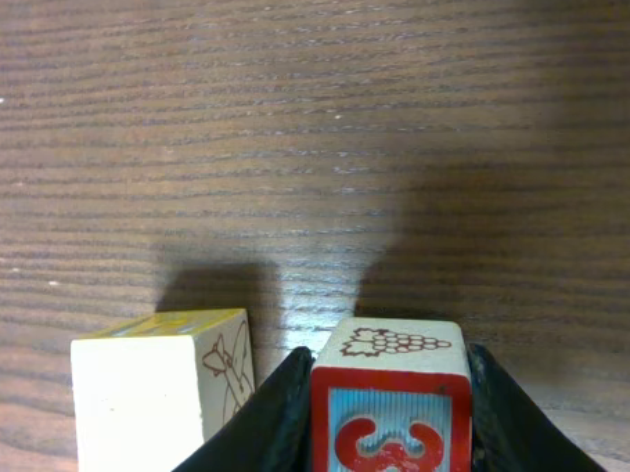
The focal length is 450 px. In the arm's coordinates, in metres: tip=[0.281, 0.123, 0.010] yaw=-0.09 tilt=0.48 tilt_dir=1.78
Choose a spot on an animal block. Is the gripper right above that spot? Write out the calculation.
Animal block: at (391, 368)
Where the gripper would land: (381, 385)
Error right in the picture: about 0.004 m
Error up in the picture: about 0.009 m
Picture right, in the arm's axes = (cos(yaw), sin(yaw)) = (cos(-0.09), sin(-0.09)) = (0.996, -0.090)
Picture up, in the arm's axes = (-sin(yaw), cos(yaw)) = (0.090, 0.996)
Move = error right * picture right + error up * picture up = 0.004 * (0.996, -0.090) + 0.009 * (0.090, 0.996) = (0.005, 0.009) m
Target = tip + move = (0.281, 0.123) + (0.005, 0.009) = (0.286, 0.132) m
Length of the move = sqrt(0.005^2 + 0.009^2) = 0.010 m
Lined up (within 0.02 m)? 0.010 < 0.02, so yes
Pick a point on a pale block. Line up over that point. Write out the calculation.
Pale block: at (162, 373)
Where the gripper would land: (381, 385)
Error right in the picture: about -0.045 m
Error up in the picture: about 0.002 m
Picture right, in the arm's axes = (cos(yaw), sin(yaw)) = (cos(-0.09), sin(-0.09)) = (0.996, -0.090)
Picture up, in the arm's axes = (-sin(yaw), cos(yaw)) = (0.090, 0.996)
Move = error right * picture right + error up * picture up = -0.045 * (0.996, -0.090) + 0.002 * (0.090, 0.996) = (-0.045, 0.006) m
Target = tip + move = (0.281, 0.123) + (-0.045, 0.006) = (0.236, 0.129) m
Length of the move = sqrt((-0.045)^2 + 0.006^2) = 0.045 m
Lined up before the move (within 0.02 m)? 0.045 >= 0.02, so no
